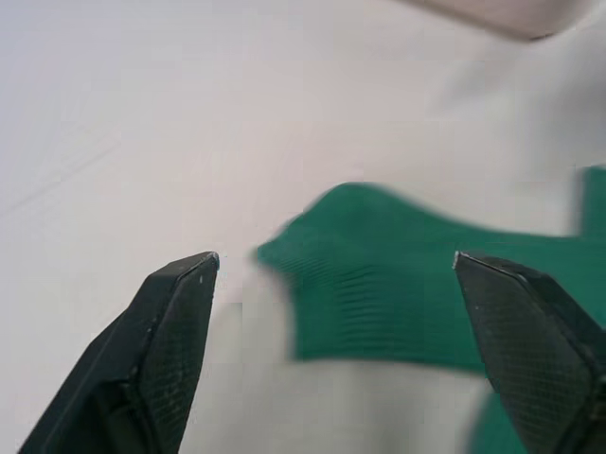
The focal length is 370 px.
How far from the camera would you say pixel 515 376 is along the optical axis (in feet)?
0.239

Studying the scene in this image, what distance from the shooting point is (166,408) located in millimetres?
64

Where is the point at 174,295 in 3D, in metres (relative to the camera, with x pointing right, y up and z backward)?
(-0.026, -0.014, -0.070)

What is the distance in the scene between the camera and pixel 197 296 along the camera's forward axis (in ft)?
0.270

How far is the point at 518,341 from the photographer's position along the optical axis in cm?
7.2

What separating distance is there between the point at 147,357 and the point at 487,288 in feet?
0.238

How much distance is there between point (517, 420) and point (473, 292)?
0.095ft

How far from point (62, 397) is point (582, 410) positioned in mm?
81

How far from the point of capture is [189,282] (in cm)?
7.8

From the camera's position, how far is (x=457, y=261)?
0.106 metres

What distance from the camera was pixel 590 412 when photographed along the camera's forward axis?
0.187 feet

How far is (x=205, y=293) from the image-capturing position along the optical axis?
9.0 centimetres

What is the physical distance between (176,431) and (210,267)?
0.040 meters

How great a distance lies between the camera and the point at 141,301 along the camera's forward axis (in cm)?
6.7

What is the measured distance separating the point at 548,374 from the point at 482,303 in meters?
0.025

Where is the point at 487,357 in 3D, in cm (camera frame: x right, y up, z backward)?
(4.1, -3.1, -8.5)

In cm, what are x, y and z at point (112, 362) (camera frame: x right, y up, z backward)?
(-3.1, -2.2, -5.7)
